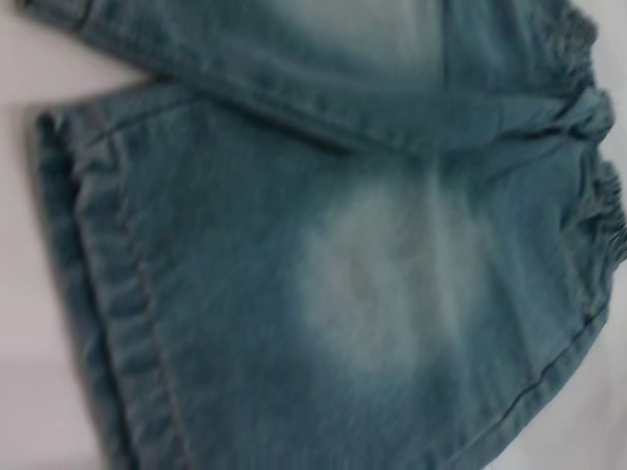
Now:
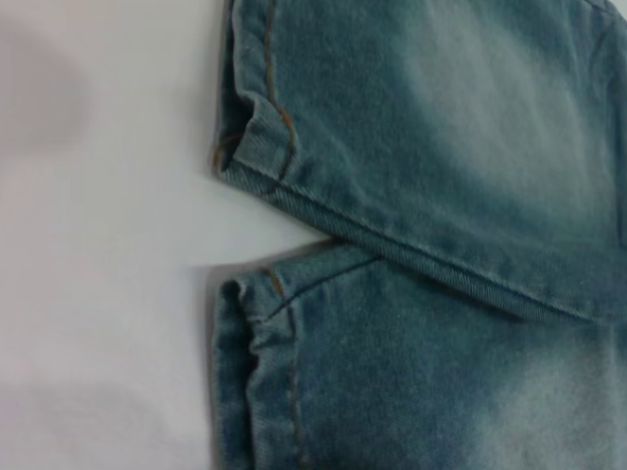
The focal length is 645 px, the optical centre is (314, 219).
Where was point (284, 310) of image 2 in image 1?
[105, 140]
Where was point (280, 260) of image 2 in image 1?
[101, 97]
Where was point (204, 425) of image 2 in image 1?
[35, 238]
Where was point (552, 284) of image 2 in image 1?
[367, 117]
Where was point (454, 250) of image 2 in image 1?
[271, 86]
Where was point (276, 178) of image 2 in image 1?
[81, 14]
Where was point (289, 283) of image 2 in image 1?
[109, 117]
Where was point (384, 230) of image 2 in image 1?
[199, 66]
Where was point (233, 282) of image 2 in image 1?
[48, 115]
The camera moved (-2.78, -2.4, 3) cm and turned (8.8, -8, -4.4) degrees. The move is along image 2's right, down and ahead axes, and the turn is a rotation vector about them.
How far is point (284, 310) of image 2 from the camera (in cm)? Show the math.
Match in image 1: (105, 140)
Lens distortion: small
Corrected for the turn = (105, 140) rotated by (-8.8, 8, 4.4) degrees = (205, 229)
Disparity in y = 229 - 310 = -81 px
Pixels from centre = 229 - 219 = 10 px
Depth = (focal length * move down - pixels from centre * move ahead) / disparity = (645 * (-2.4) - 10 * 3) / (-81) = (-1548 - 30) / (-81) = -1578 / (-81) = 19.5 cm
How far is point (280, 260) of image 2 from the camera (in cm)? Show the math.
Match in image 1: (101, 97)
Lens distortion: small
Corrected for the turn = (101, 97) rotated by (-8.8, 8, 4.4) degrees = (206, 188)
Disparity in x = 206 - 280 = -74 px
Pixels from centre = 206 - 314 = -108 px
Depth = (focal length * move right - pixels from centre * move ahead) / disparity = (645 * (-2.78) - (-108) * 3) / (-74) = (-1793.1 - (-324)) / (-74) = -1469.1 / (-74) = 19.9 cm
